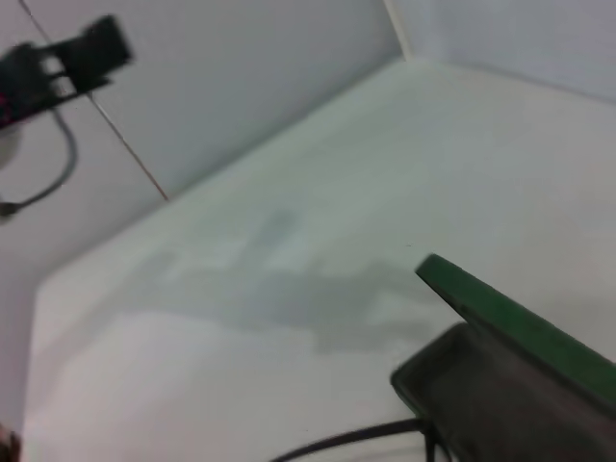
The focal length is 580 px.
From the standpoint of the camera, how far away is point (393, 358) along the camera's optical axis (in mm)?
391

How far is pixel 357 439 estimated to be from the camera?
1.138ft

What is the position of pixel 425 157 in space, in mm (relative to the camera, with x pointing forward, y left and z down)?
(567, -108, -73)

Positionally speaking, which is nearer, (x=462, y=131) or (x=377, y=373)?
(x=377, y=373)

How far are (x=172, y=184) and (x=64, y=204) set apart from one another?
0.433ft

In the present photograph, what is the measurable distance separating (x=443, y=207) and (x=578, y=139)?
122mm

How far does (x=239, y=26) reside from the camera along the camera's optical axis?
2.342ft

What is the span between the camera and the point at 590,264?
37.1 cm

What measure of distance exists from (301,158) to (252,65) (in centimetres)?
15.1

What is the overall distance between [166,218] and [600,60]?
48.8 cm

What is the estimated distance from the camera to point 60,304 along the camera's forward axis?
25.77 inches

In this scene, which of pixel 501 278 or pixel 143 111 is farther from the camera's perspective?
pixel 143 111

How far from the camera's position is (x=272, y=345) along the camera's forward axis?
0.449 metres

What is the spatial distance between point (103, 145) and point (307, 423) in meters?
0.482

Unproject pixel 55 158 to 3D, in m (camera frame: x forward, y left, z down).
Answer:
(0.703, 0.310, -0.089)

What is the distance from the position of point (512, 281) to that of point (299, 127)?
431 millimetres

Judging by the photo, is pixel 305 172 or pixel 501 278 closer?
pixel 501 278

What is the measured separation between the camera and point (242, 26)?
0.715m

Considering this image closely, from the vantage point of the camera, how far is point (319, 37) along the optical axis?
2.484 feet

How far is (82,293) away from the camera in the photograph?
651 mm

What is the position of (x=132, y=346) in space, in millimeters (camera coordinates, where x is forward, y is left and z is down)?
(523, 162, 101)
